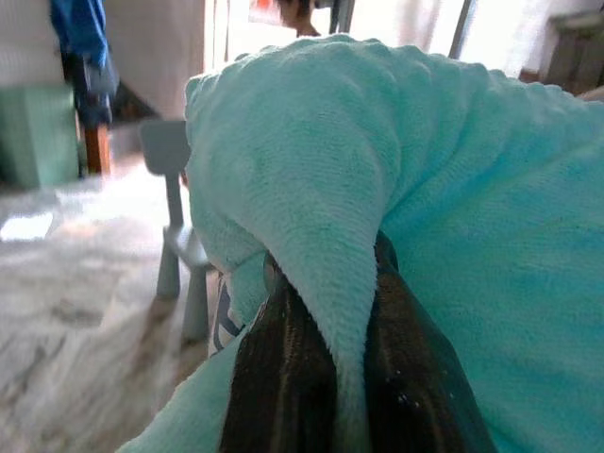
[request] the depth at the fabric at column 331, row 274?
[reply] ~6.3 centimeters
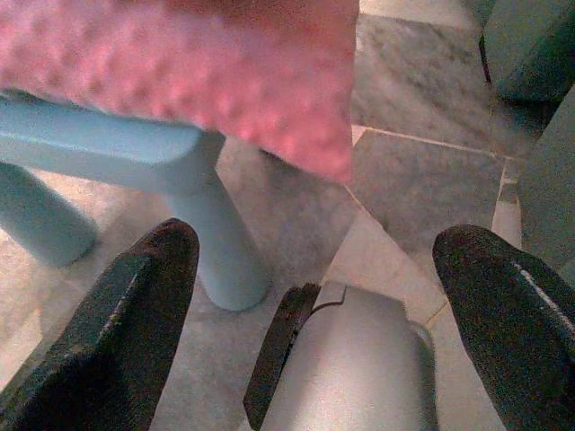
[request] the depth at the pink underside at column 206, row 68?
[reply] ~18.6 centimeters
